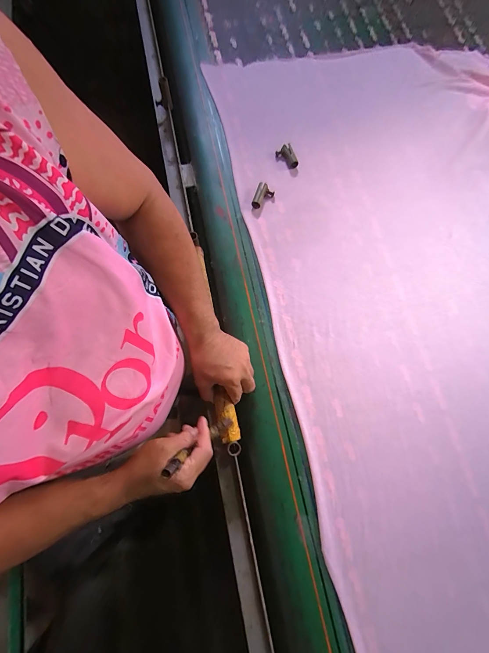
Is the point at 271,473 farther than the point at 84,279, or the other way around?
the point at 271,473

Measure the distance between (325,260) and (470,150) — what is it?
497mm

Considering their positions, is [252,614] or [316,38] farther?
[316,38]

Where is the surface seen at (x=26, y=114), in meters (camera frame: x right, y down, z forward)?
(-0.163, -0.159, 0.213)

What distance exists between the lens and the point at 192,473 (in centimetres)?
39.5

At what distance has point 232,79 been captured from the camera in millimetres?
728

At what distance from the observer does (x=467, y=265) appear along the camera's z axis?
0.626 metres

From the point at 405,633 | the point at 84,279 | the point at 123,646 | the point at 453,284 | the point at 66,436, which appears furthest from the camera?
the point at 123,646

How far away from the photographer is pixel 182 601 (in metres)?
1.174

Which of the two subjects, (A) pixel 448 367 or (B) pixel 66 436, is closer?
(B) pixel 66 436

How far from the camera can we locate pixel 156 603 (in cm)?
118.2

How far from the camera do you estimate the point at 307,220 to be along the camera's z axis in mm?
636

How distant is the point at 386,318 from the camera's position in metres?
0.592

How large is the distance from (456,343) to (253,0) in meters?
1.028

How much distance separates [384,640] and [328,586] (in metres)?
0.111

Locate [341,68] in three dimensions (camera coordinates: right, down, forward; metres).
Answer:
(0.257, -0.681, 0.747)

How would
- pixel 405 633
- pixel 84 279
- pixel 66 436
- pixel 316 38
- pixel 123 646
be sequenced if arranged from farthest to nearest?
pixel 123 646
pixel 316 38
pixel 405 633
pixel 66 436
pixel 84 279

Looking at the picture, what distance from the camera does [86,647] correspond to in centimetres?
112.3

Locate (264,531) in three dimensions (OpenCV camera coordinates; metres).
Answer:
(0.035, 0.351, 0.483)

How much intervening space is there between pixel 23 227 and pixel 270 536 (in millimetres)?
551

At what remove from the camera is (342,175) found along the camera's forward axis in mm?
660

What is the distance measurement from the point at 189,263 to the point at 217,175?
352mm

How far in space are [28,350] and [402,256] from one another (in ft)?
2.260
